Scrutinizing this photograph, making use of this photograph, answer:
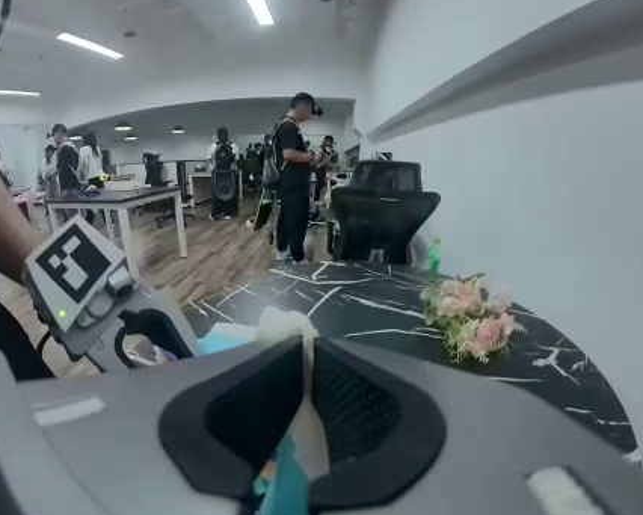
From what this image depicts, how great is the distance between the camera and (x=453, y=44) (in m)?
0.762

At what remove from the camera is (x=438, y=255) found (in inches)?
34.05

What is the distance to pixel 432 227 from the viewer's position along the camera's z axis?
1.534 metres

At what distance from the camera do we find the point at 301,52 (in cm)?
291.3

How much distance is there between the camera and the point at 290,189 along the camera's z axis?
2.057 m

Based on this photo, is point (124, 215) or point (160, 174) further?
point (160, 174)

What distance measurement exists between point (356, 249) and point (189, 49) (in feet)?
15.398

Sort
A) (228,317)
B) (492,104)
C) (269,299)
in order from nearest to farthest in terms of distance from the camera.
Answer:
1. (228,317)
2. (269,299)
3. (492,104)

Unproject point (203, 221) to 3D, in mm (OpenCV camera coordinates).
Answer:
(-1961, -565, 3455)

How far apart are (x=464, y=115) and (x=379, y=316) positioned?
4.239 feet

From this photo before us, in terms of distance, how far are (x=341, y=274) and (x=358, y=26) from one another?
3.783m

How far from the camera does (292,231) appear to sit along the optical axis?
2230 mm

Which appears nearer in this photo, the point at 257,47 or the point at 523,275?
the point at 523,275

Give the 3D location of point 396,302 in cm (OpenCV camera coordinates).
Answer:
(16.1, 10.0, 48.3)

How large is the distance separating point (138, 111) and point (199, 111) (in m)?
1.302

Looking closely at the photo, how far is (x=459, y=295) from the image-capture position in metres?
0.362

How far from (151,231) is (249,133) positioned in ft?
9.554

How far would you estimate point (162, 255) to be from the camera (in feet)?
7.233

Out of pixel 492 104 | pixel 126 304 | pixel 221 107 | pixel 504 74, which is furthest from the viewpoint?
pixel 221 107

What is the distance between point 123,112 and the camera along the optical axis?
3.108 meters

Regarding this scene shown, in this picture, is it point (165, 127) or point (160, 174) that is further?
point (165, 127)

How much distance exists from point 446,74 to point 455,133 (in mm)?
360

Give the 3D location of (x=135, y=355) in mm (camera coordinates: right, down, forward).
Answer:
(-287, 163, 287)
